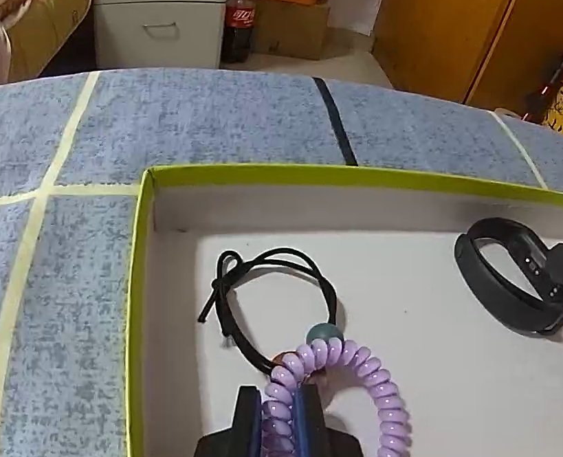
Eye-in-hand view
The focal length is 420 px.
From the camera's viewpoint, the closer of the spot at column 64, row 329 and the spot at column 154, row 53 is the spot at column 64, row 329.
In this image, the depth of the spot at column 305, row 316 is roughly 16 cm.
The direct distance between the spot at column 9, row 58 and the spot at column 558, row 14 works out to 117 cm.
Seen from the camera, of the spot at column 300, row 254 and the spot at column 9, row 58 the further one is the spot at column 9, row 58.
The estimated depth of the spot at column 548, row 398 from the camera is 15 cm.
